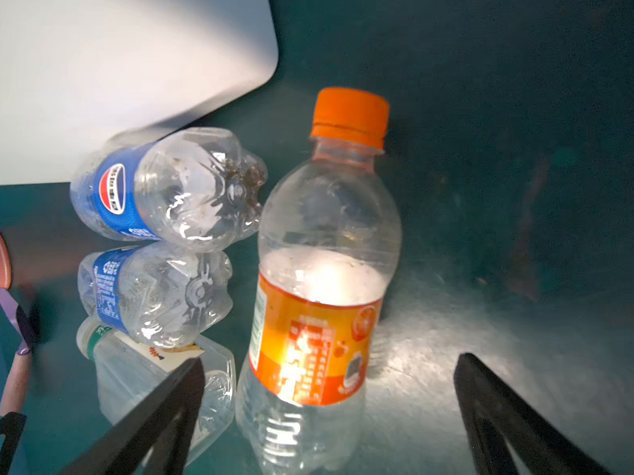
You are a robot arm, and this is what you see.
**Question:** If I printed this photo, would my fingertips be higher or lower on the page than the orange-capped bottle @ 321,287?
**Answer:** Lower.

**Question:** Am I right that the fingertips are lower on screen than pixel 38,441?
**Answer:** No.

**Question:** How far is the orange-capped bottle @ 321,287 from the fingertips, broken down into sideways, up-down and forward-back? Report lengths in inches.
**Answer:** Right: 0.1 inches; up: 0.9 inches; forward: 0.6 inches.

